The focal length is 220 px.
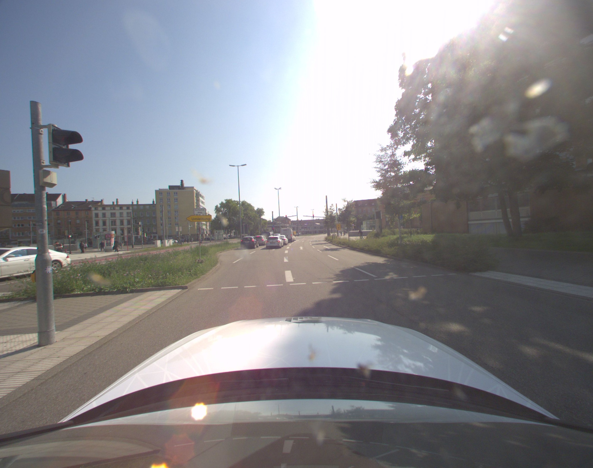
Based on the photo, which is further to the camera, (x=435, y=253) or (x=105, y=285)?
(x=435, y=253)

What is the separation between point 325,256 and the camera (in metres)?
15.0

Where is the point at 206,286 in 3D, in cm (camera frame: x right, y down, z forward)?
(-286, 161, 673)

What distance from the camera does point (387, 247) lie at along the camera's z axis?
45.5 feet

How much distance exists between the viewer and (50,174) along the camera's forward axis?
329 centimetres

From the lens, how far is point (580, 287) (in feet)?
17.5

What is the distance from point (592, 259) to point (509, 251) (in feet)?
11.5

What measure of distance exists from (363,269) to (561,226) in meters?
24.1

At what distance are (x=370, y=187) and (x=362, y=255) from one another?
4.46 metres

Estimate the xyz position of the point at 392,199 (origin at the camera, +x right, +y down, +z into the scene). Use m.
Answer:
(5.39, -1.92, 13.01)

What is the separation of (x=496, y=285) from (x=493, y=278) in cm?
86

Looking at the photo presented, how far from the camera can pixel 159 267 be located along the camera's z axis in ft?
27.1

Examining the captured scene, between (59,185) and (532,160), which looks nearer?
(59,185)

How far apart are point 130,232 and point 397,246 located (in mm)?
49593

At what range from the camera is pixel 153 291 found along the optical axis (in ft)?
20.6

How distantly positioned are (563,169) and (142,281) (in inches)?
1790

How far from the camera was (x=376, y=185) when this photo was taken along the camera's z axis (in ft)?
41.5

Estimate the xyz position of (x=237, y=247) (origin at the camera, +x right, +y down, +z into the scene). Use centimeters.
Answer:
(-752, 178, 2640)

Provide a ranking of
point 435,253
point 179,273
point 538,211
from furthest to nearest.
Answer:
1. point 538,211
2. point 435,253
3. point 179,273

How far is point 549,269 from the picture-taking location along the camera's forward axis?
7224 mm

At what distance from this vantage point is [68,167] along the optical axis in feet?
11.3

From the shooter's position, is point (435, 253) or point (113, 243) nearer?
point (435, 253)

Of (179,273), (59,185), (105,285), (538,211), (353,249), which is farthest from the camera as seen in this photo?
(538,211)
